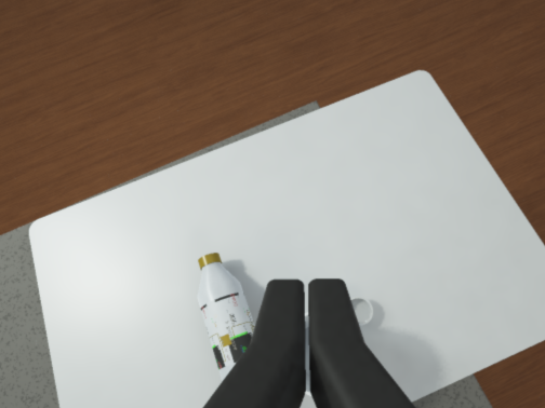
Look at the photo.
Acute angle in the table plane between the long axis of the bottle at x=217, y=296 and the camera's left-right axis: 70 degrees
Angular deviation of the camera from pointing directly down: 22 degrees
